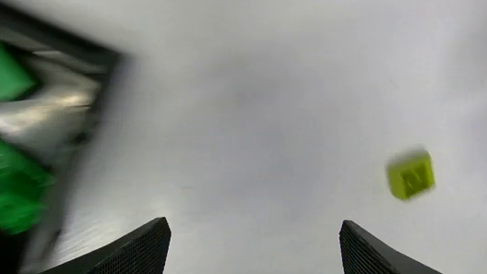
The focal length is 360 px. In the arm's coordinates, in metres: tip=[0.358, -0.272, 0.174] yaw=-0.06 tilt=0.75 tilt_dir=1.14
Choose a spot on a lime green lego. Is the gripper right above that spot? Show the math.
Lime green lego: at (410, 174)
Where the gripper would land: (200, 167)
Gap right in the picture ≈ 0.202 m
Gap up in the picture ≈ -0.013 m
Picture right, in the arm's axes = (cos(yaw), sin(yaw)) = (cos(-0.06), sin(-0.06)) = (0.998, -0.060)
Picture up, in the arm's axes = (-sin(yaw), cos(yaw)) = (0.060, 0.998)
Move = gap right · picture right + gap up · picture up = 0.202 · (0.998, -0.060) + (-0.013) · (0.060, 0.998) = (0.201, -0.025) m
Goal = tip + move = (0.358, -0.272) + (0.201, -0.025) = (0.559, -0.297) m
Distance to move = √(0.201² + (-0.025)²) = 0.203 m
Lined up (within 0.02 m)? 0.203 ≥ 0.02, so no
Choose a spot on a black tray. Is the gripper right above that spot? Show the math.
Black tray: at (5, 257)
Where the gripper would land: (200, 167)
Gap right in the picture ≈ -0.146 m
Gap up in the picture ≈ -0.062 m
Picture right, in the arm's axes = (cos(yaw), sin(yaw)) = (cos(-0.06), sin(-0.06)) = (0.998, -0.060)
Picture up, in the arm's axes = (-sin(yaw), cos(yaw)) = (0.060, 0.998)
Move = gap right · picture right + gap up · picture up = -0.146 · (0.998, -0.060) + (-0.062) · (0.060, 0.998) = (-0.149, -0.053) m
Goal = tip + move = (0.358, -0.272) + (-0.149, -0.053) = (0.209, -0.325) m
Distance to move = √((-0.149)² + (-0.053)²) = 0.158 m
Lined up (within 0.02 m)? 0.158 ≥ 0.02, so no
